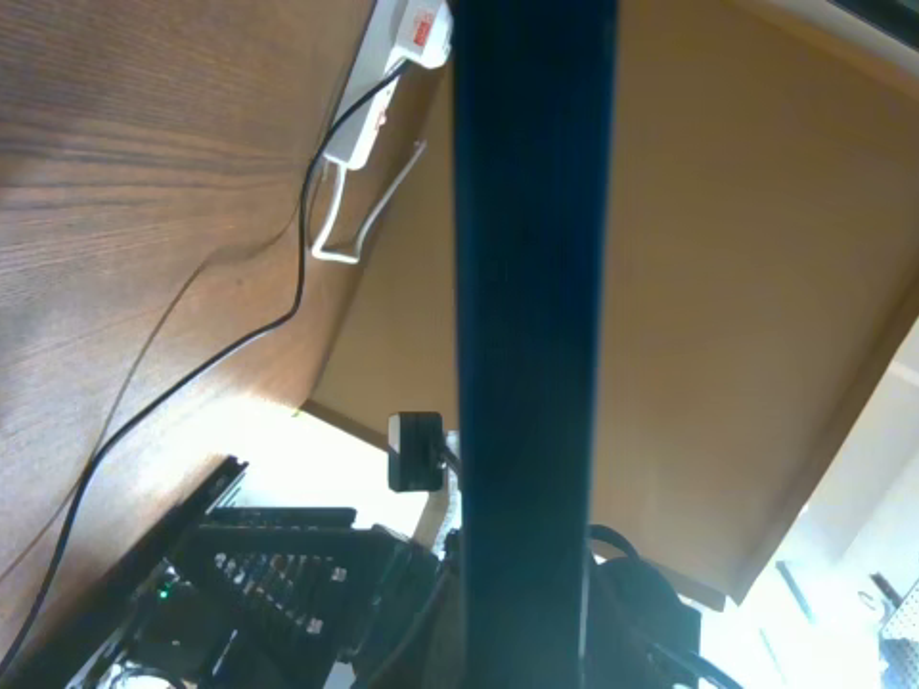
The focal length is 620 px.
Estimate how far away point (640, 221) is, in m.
0.909
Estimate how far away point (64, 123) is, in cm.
22.2
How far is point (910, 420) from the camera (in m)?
2.460
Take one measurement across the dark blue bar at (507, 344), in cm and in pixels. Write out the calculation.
Real size ≈ 1.3 cm
Edge pixels: (458, 344), (596, 344)
Apparent size = 596 − 458 = 138 px
